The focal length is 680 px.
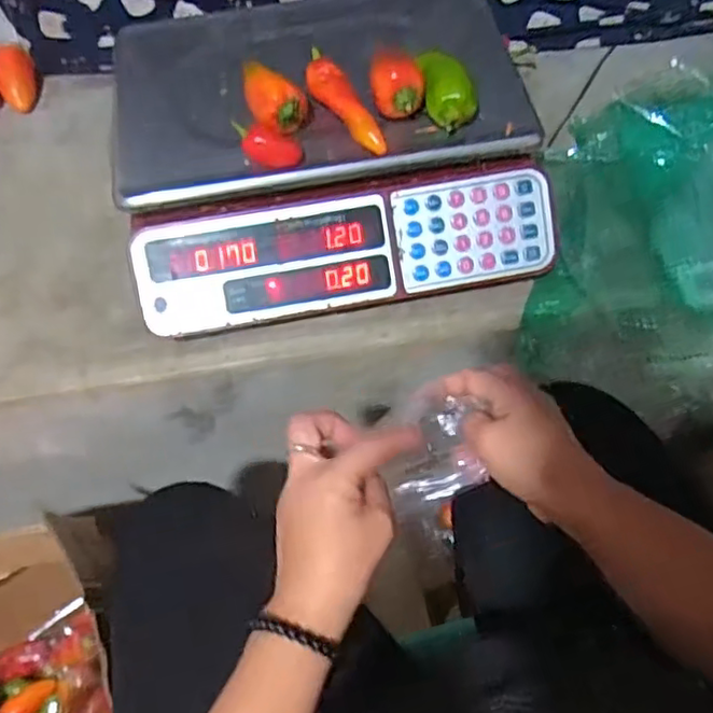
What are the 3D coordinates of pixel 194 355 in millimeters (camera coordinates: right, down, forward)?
(-137, 0, 571)

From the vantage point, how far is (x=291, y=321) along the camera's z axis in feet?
1.857

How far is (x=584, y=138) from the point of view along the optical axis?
68.6 centimetres

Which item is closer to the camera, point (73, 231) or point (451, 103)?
point (451, 103)

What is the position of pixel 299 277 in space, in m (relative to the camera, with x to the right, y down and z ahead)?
(-0.047, -0.065, 0.557)

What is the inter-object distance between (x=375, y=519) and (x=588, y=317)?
0.920 ft

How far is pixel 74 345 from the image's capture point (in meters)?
0.583

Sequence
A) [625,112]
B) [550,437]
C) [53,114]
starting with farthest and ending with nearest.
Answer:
[53,114]
[625,112]
[550,437]

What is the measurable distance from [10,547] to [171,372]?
27.1 centimetres

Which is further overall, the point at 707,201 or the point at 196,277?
the point at 707,201

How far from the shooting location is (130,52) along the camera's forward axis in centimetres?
59.6

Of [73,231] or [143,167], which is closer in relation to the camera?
[143,167]

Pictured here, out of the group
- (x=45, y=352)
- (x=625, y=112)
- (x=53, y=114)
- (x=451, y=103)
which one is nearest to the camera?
(x=451, y=103)

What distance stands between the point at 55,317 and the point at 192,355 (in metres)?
0.136

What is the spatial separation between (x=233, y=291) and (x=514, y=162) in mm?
255

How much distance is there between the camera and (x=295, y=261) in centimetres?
55.3

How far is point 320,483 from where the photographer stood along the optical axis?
0.398 meters

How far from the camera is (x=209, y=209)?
54.8 centimetres

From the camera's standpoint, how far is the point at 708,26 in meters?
0.774

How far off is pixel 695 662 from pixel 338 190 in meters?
0.403

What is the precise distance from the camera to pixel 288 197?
1.803 ft

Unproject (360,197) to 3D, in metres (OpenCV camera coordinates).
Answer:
(0.003, -0.129, 0.548)

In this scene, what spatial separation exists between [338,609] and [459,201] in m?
0.335
